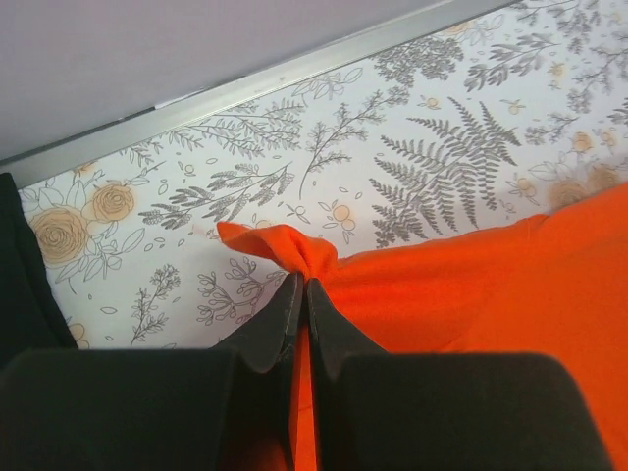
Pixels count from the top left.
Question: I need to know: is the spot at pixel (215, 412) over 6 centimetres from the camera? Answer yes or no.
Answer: no

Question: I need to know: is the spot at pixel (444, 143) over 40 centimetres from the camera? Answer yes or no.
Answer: no

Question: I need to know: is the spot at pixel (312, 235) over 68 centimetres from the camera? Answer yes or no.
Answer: no

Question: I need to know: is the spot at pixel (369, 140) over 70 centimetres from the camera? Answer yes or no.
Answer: no

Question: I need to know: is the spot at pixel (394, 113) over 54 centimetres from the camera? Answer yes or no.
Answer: no

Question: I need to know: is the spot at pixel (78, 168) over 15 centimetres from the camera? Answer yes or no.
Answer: yes

